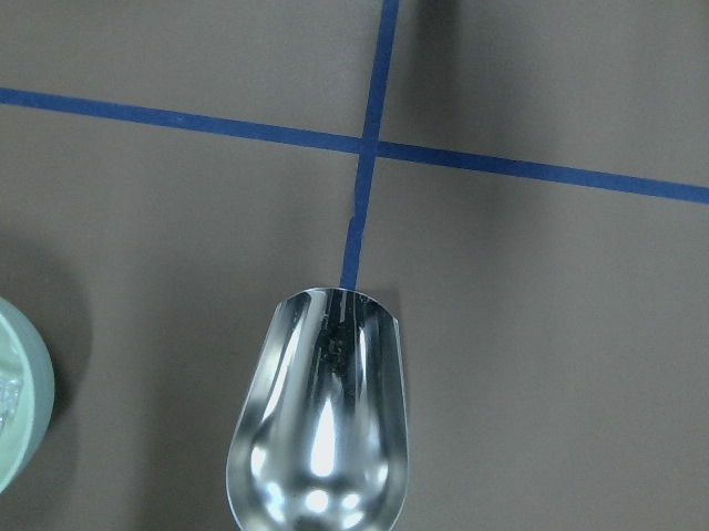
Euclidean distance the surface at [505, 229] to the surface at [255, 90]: 17.8 cm
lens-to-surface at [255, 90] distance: 31.9 cm
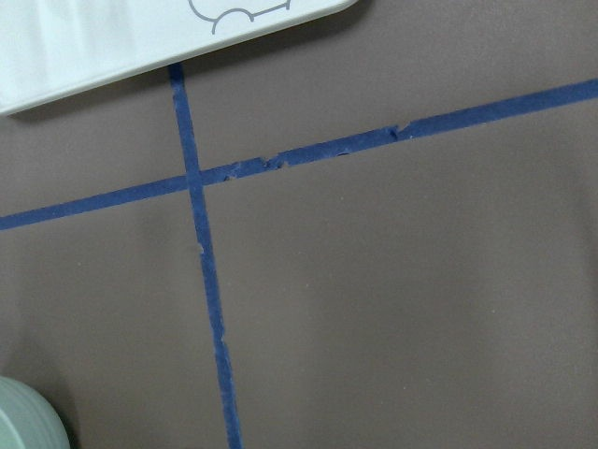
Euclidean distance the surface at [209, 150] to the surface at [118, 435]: 20.5 cm
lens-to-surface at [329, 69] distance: 25.7 cm
